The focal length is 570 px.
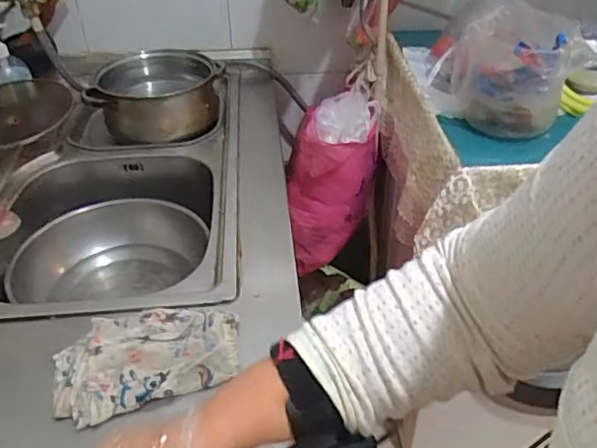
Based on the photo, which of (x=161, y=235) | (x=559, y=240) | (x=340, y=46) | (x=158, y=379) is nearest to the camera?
(x=559, y=240)

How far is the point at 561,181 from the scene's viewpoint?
0.28 metres

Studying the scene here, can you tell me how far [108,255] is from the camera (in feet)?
3.58

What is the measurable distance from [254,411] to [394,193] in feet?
3.25

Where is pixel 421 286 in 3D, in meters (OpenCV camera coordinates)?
(0.083, 0.042, 0.386)

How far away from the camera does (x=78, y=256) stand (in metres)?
1.07

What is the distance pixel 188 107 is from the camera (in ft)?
3.73

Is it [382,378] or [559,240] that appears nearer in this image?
[559,240]

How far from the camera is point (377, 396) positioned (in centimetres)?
38.1

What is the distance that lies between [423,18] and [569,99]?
46.7cm

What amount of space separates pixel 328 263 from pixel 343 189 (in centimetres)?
21.5

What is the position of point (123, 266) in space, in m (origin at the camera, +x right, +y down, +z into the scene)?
(-0.330, 0.080, 1.089)

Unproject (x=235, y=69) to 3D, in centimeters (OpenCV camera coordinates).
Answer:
(-14.6, -35.9, 134.2)

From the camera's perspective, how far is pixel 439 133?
3.148 ft

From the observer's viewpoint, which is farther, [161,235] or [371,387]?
[161,235]

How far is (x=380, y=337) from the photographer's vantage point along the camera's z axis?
38.1cm

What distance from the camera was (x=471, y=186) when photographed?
87.5cm

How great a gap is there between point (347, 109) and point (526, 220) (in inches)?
37.25

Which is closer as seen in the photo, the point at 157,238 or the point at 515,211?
the point at 515,211

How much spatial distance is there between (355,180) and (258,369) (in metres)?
0.91

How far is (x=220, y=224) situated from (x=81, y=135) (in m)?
0.55

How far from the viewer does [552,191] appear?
11.06 inches

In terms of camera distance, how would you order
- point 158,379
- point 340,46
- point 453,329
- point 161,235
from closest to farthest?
point 453,329
point 158,379
point 161,235
point 340,46
